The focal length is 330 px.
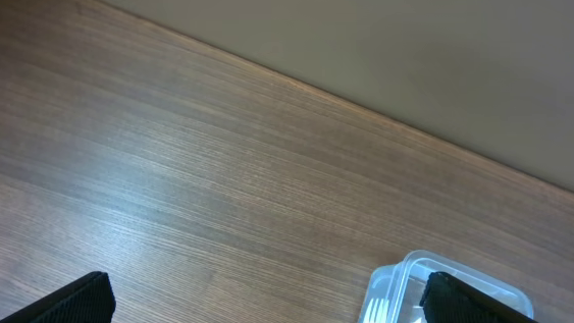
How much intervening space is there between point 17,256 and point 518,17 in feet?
1.82

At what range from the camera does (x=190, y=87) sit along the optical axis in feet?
1.49

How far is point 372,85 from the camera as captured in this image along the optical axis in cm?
43.9

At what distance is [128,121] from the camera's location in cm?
42.5

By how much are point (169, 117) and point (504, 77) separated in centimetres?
39.3

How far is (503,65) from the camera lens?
13.55 inches

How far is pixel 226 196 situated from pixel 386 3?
0.899 feet

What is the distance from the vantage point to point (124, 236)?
14.86 inches

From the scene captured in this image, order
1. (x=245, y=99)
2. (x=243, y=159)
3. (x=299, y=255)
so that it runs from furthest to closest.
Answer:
(x=245, y=99), (x=243, y=159), (x=299, y=255)

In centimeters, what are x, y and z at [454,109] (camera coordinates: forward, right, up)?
(42.8, 21.1, 6.6)

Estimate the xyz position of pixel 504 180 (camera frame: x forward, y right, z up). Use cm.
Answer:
(48.1, 30.8, -2.8)

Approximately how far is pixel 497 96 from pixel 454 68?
0.06 m

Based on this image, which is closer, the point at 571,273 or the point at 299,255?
the point at 299,255

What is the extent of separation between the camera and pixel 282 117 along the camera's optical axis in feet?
1.51

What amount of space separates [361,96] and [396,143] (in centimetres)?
8.2

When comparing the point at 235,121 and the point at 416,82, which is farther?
the point at 235,121

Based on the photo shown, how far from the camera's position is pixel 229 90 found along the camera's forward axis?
463 mm

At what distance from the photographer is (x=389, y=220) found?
17.08 inches

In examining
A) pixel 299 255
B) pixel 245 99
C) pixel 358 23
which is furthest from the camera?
pixel 245 99

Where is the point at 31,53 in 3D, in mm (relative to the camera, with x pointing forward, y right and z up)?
(437, -351, 148)

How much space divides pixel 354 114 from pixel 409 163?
102 mm

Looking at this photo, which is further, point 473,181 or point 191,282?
point 473,181

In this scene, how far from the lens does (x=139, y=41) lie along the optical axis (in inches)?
18.41
